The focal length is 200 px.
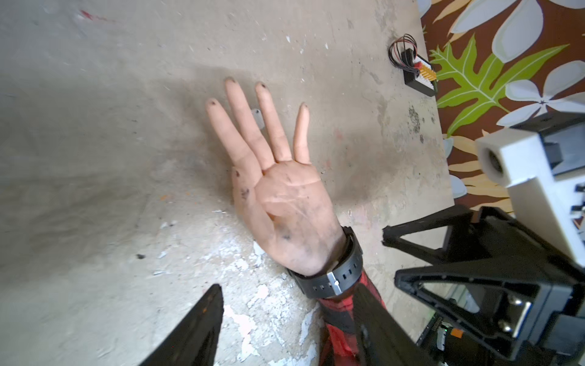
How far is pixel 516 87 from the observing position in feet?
1.578

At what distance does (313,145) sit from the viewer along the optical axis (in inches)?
10.27

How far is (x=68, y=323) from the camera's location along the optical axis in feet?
0.407

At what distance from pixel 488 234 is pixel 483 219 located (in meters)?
0.015

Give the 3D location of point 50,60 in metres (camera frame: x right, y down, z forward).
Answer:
(-0.153, -0.071, 0.131)

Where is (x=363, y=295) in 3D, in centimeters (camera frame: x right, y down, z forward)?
(3.1, 4.6, 8.6)

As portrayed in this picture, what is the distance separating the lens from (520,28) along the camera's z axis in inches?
18.27

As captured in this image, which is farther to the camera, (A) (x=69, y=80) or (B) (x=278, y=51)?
(B) (x=278, y=51)

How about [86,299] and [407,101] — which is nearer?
[86,299]

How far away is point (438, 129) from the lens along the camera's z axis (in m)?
0.535

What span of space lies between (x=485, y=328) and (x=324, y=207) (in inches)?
5.48

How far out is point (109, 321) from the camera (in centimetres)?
13.5

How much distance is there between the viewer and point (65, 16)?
13.7cm

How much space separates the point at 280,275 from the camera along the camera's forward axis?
8.45 inches

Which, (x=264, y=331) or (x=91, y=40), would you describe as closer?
(x=91, y=40)

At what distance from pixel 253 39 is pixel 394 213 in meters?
0.330

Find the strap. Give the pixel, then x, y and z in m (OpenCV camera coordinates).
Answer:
(329, 281), at (0.033, 0.081, 0.175)

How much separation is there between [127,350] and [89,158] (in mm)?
124
